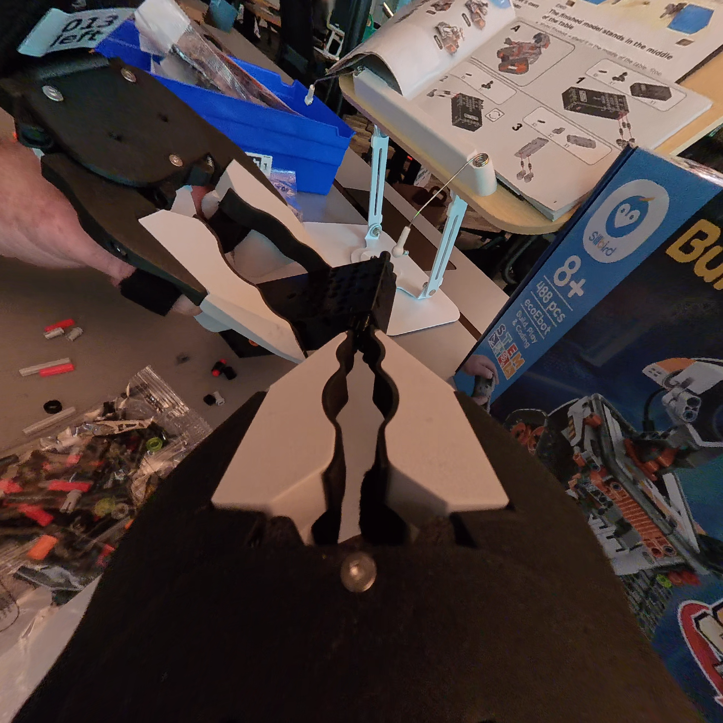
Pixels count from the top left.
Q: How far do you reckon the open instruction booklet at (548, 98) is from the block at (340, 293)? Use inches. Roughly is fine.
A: Best guess: 10 inches.
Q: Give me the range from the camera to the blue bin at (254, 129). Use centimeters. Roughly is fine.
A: Roughly 39 centimeters from the viewpoint.
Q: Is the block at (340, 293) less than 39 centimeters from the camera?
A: yes
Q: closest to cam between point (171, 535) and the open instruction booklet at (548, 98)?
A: Point (171, 535).
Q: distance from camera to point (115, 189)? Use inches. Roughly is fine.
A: Approximately 5 inches.
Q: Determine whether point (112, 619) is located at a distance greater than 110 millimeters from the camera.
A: no
